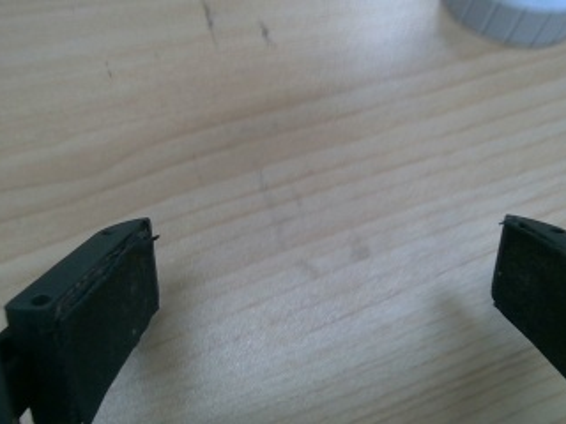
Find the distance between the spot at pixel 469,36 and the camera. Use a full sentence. The spot at pixel 469,36 is at a depth of 15.8 centimeters.
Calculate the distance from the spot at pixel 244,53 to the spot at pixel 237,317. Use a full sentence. distance from the spot at pixel 244,53 to the spot at pixel 237,317 is roughly 10.2 centimeters
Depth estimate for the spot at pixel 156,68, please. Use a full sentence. The photo places the spot at pixel 156,68 at a depth of 14.6 centimeters.
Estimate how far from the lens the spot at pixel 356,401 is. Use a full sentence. Seen from the camera, the spot at pixel 356,401 lies at a depth of 9.2 centimeters.
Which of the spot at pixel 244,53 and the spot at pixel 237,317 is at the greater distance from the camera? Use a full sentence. In this photo, of the spot at pixel 244,53 and the spot at pixel 237,317, the more distant one is the spot at pixel 244,53.
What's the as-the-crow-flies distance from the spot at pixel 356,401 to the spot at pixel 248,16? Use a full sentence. A string stretched from the spot at pixel 356,401 to the spot at pixel 248,16 would measure 15.0 centimeters.
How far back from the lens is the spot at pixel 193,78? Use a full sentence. Relative to the camera, the spot at pixel 193,78 sits at a depth of 14.3 centimeters.
